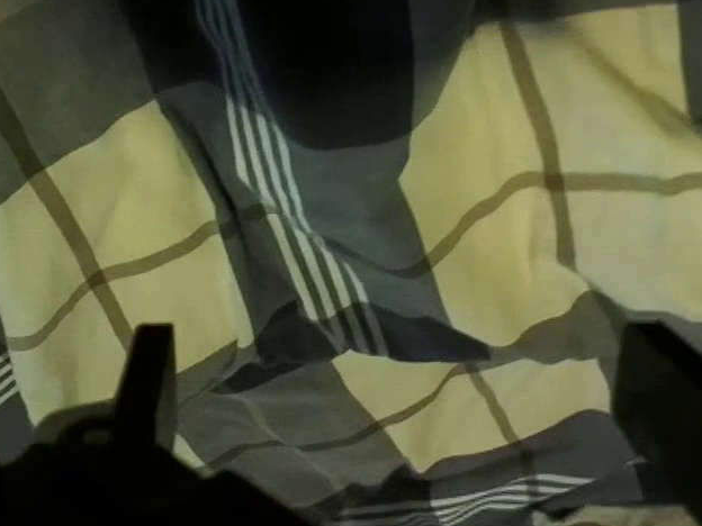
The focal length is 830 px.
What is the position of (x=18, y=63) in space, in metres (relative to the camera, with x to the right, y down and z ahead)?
(-0.127, -0.077, 0.302)

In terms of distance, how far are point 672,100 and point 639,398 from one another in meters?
0.224

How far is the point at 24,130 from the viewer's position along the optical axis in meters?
0.323

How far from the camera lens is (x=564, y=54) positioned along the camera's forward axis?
337mm

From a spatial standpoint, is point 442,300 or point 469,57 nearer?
point 469,57

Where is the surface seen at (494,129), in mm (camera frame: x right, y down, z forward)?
(60, -57, 363)

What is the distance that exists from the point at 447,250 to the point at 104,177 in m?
0.158

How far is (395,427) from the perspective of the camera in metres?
0.591

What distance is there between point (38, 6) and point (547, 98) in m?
0.205

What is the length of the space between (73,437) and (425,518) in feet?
1.970

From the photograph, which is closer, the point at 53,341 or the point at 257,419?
the point at 53,341

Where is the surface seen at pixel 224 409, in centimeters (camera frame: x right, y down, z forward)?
(-9.1, 10.5, 58.6)

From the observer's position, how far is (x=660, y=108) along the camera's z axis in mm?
349

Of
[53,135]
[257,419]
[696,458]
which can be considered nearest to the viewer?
[696,458]

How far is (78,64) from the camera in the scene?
31.8cm

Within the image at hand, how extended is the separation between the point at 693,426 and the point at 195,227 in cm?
29.4

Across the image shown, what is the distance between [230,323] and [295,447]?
196mm

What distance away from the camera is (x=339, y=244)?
0.374 metres

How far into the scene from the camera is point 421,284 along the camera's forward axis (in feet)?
1.234

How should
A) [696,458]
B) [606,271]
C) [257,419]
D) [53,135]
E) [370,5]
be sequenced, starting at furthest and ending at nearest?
[257,419] → [606,271] → [53,135] → [370,5] → [696,458]

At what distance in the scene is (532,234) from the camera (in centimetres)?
39.7

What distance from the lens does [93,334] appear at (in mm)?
422
